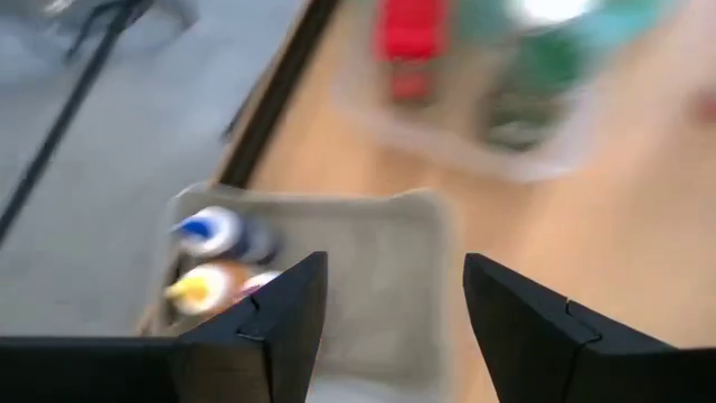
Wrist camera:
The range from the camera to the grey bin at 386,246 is 302 millimeters.
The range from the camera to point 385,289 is 296 millimeters.
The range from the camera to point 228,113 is 1295 millimeters.
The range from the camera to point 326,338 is 293 millimeters.
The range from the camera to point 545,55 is 211 millimeters.
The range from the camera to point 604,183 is 295 millimeters.
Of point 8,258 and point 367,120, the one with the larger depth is point 8,258.
